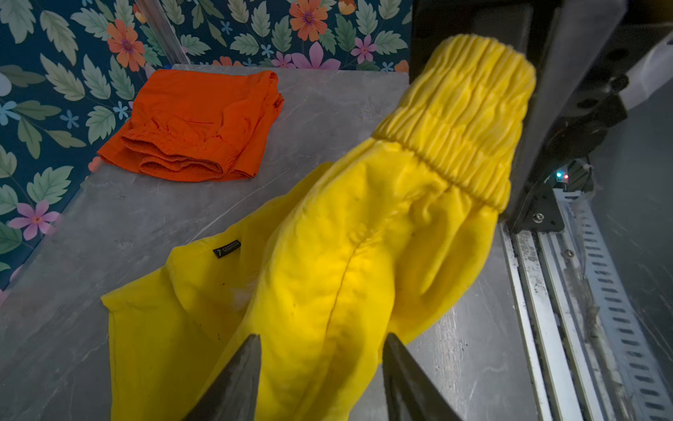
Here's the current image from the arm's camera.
Please report the left/right offset of the black leg label from the gripper.
13.3 centimeters to the left
